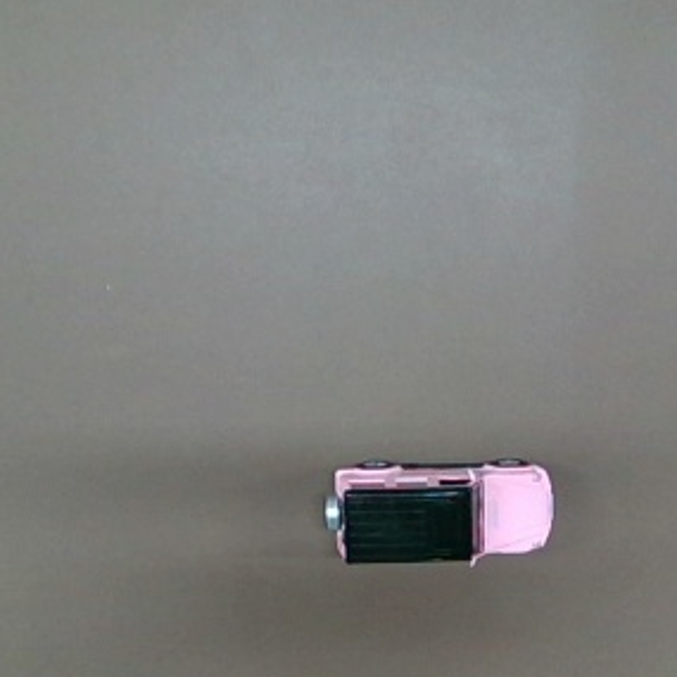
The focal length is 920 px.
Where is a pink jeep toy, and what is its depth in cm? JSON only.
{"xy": [393, 511], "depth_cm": 50.5}
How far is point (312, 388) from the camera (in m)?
0.545
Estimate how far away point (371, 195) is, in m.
0.533
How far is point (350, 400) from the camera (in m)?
0.546
